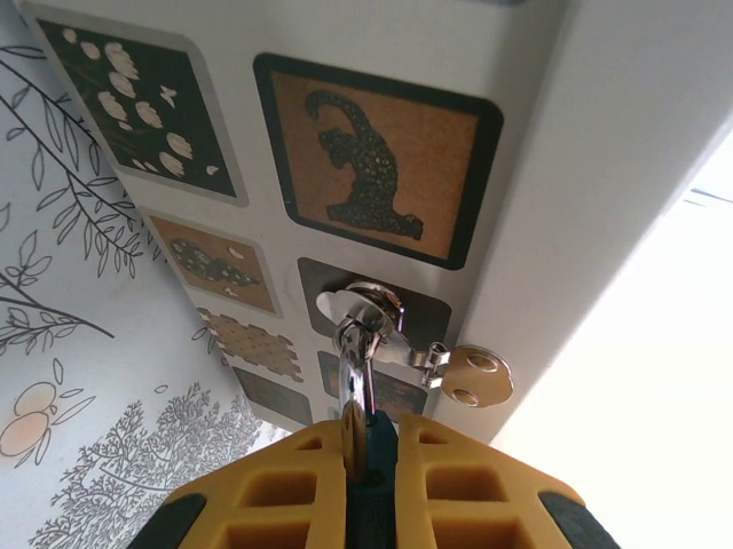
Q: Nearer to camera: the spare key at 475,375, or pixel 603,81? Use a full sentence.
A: The spare key at 475,375 and pixel 603,81 differ in depth, and the closer of them is pixel 603,81.
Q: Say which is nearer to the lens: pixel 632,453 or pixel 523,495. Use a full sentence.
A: Between pixel 632,453 and pixel 523,495, the one more in the foreground is pixel 523,495.
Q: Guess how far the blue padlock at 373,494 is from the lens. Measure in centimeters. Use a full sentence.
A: From where the picture was taken, the blue padlock at 373,494 is about 6.6cm away.
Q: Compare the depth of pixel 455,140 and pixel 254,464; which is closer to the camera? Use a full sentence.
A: Looking at pixel 455,140 and pixel 254,464, what sits nearer the lens is pixel 455,140.
